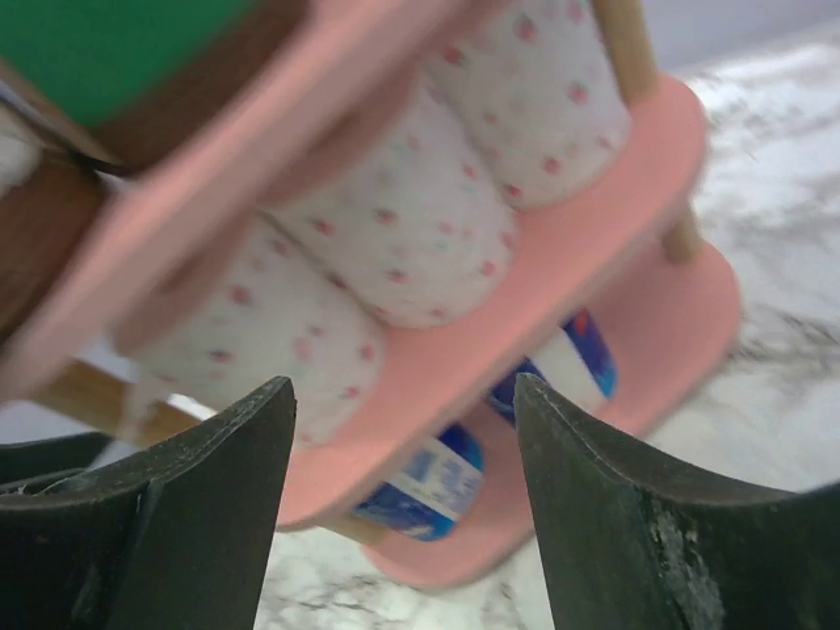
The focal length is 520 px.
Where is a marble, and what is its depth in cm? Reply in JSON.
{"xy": [759, 425], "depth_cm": 36.4}
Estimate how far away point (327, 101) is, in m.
0.17
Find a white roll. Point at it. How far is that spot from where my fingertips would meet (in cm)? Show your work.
Where the fingertips would meet: at (402, 386), depth ≈ 14.9 cm
White roll: at (272, 318), depth ≈ 25.4 cm
Forward = object depth − fingertip depth = 25.4 − 14.9 = 10.5 cm
Right of the fingertips ≈ -6.8 cm
Down from the fingertips ≈ -1.9 cm
Straight-line distance = √(forward² + right² + down²) = √(10.5² + (-6.8)² + (-1.9)²) = 12.7 cm
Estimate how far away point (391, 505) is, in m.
0.36
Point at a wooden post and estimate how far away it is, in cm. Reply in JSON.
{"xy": [622, 26], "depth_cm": 28.8}
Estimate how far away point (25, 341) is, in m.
0.16
